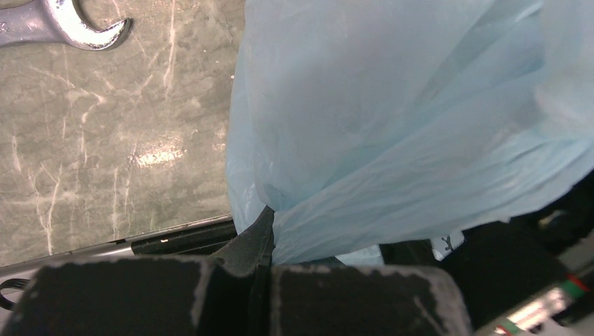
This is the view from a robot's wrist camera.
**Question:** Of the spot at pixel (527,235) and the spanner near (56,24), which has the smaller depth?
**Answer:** spot at pixel (527,235)

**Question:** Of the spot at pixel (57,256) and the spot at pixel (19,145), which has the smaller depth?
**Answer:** spot at pixel (19,145)

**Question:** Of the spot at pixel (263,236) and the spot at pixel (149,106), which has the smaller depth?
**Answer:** spot at pixel (263,236)

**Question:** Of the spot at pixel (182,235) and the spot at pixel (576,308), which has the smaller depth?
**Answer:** spot at pixel (576,308)

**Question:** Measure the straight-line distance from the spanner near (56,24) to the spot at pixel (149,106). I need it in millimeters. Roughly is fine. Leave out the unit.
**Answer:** 70

